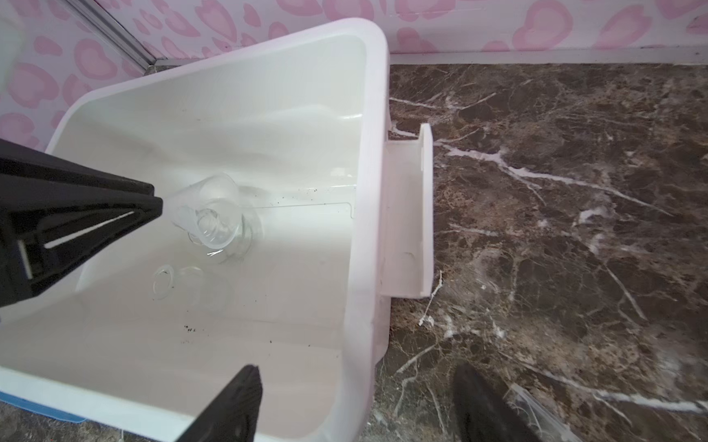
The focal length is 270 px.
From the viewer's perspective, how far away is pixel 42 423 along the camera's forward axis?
0.38 meters

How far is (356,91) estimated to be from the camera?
21.8cm

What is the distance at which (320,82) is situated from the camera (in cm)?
21.6

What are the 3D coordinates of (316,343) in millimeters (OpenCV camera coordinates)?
(-41, 124, 294)

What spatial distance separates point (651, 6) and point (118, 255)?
1.964 feet

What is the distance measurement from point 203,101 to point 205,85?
0.02 m

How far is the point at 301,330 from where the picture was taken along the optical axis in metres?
0.30

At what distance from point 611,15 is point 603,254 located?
24.3 centimetres

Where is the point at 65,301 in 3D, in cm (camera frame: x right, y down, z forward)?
(-27.0, 7.1, 25.5)

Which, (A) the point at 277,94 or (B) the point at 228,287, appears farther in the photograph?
(B) the point at 228,287

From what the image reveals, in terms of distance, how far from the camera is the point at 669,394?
20.0 cm

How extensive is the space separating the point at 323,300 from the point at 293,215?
11.1 centimetres

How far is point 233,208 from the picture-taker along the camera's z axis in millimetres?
339

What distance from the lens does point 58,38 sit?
527 millimetres

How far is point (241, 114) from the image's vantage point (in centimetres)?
25.8

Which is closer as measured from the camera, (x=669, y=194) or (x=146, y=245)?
(x=669, y=194)
